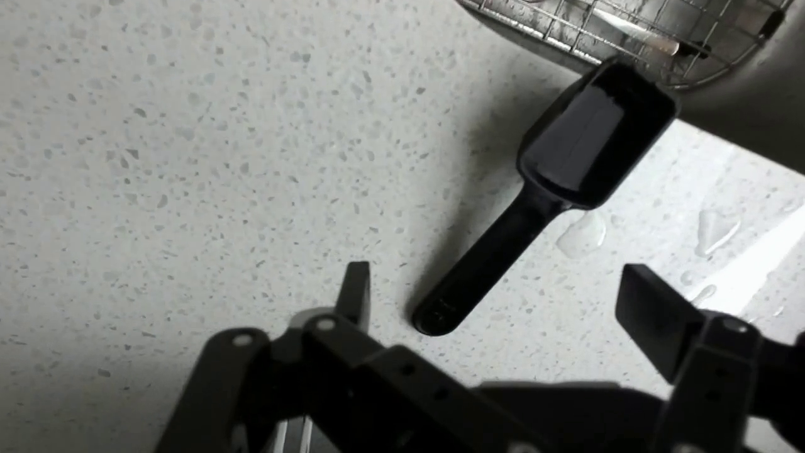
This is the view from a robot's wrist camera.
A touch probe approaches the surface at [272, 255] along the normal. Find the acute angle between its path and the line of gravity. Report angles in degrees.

0

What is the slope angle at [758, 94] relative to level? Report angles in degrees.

84

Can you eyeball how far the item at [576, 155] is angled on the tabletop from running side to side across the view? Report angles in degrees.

53

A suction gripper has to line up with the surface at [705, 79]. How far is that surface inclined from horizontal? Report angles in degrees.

7

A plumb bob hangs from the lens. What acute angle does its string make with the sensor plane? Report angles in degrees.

63

